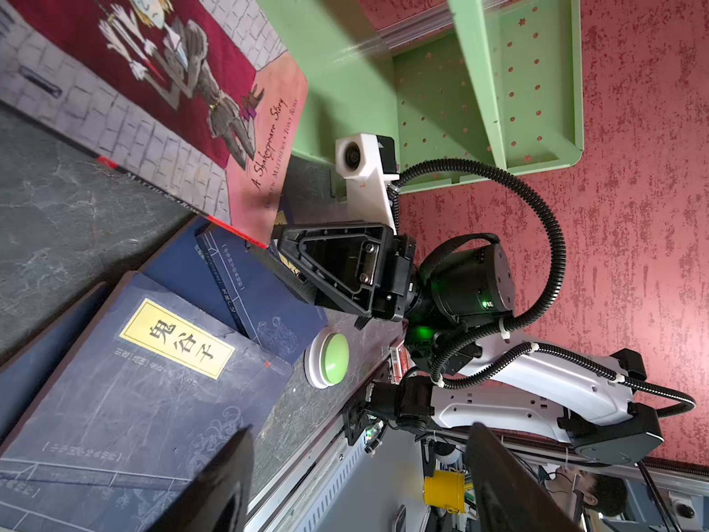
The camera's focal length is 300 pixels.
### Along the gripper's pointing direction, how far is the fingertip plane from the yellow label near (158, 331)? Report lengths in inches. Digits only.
5.2

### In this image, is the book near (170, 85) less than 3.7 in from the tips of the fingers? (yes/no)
no

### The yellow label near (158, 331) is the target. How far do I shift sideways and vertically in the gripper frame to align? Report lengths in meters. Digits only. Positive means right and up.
-0.160, -0.062

